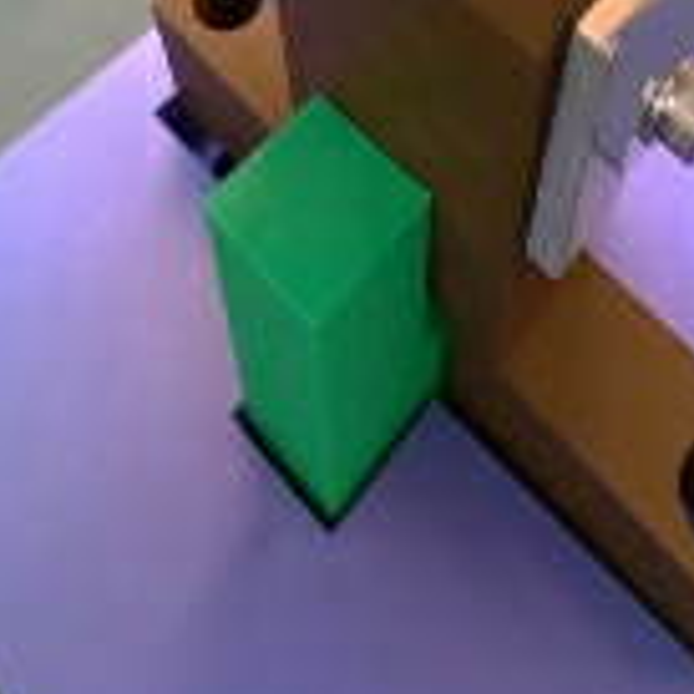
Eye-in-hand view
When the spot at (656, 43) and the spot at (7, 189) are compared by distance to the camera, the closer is the spot at (656, 43).
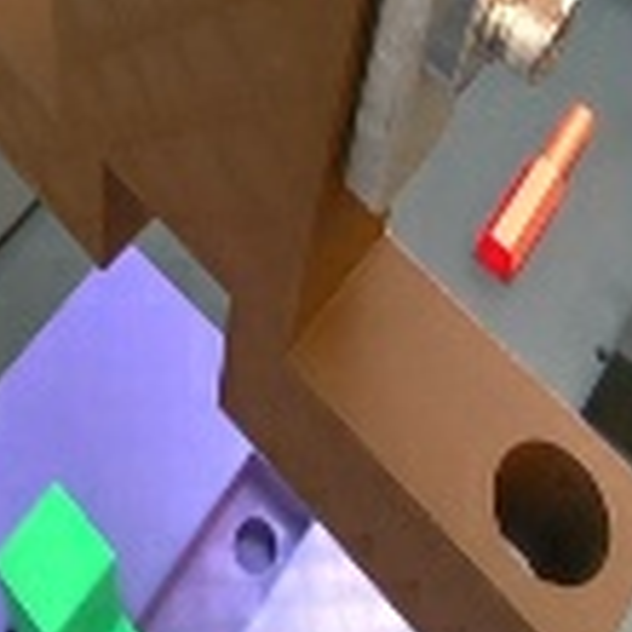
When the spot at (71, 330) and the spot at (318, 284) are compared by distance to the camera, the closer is the spot at (318, 284).
